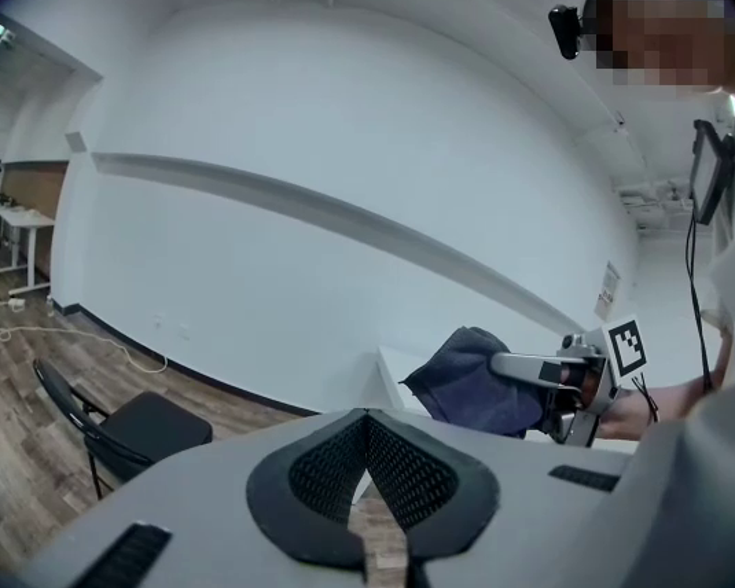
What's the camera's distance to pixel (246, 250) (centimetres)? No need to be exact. Approx. 116 centimeters.
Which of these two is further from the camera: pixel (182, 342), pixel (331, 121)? Pixel (182, 342).
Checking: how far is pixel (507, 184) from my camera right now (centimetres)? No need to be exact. Approx. 114 centimeters.
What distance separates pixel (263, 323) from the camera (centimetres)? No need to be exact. Approx. 124 centimeters.
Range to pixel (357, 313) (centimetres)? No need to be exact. Approx. 130 centimeters.
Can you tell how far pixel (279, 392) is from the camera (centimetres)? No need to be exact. Approx. 133 centimeters.
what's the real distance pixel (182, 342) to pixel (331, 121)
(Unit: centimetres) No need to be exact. Approx. 175 centimeters.
